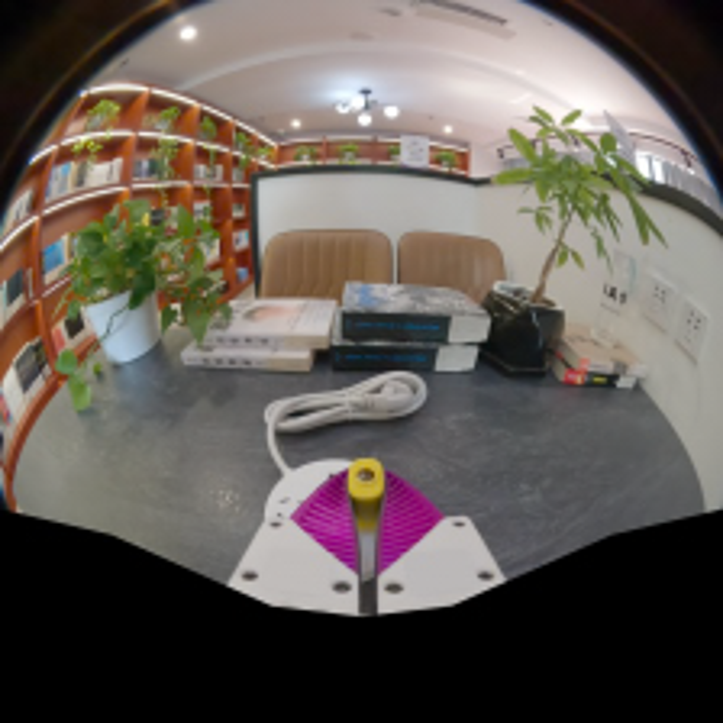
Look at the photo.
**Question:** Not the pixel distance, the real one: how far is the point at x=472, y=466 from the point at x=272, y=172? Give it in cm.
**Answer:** 148.8 centimetres

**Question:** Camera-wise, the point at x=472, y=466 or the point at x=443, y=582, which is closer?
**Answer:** the point at x=443, y=582

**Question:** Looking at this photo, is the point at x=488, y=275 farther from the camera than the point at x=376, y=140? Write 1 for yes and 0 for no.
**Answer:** 0

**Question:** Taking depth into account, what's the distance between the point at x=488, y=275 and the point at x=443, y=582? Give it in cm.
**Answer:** 104.1 centimetres

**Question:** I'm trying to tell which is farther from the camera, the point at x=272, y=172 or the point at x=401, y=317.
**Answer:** the point at x=272, y=172

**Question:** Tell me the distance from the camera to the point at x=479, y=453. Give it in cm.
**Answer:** 25.9 centimetres

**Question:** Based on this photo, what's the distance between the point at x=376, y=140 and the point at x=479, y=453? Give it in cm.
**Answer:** 482.4 centimetres

